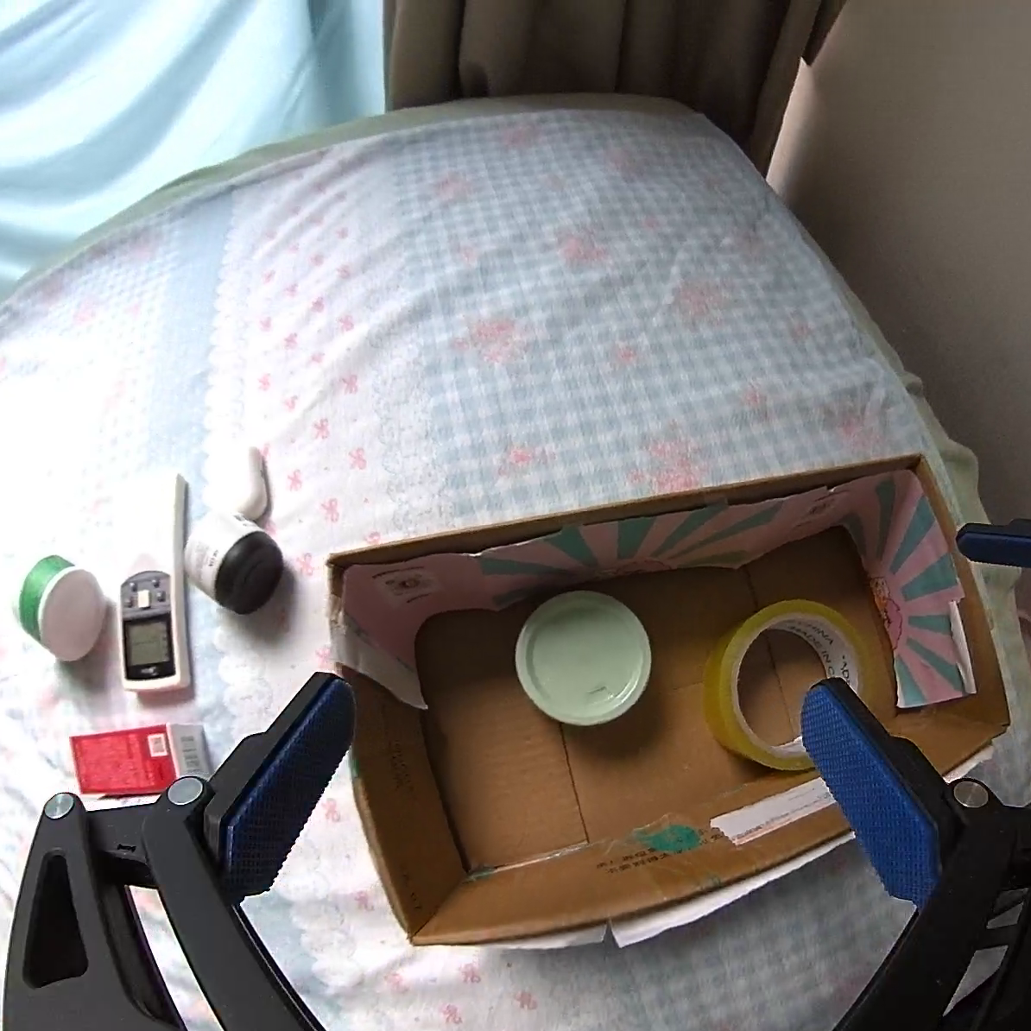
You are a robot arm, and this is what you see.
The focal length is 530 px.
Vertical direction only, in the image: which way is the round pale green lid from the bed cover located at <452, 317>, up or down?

down

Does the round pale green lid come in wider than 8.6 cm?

nope

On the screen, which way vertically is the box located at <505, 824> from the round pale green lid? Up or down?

down

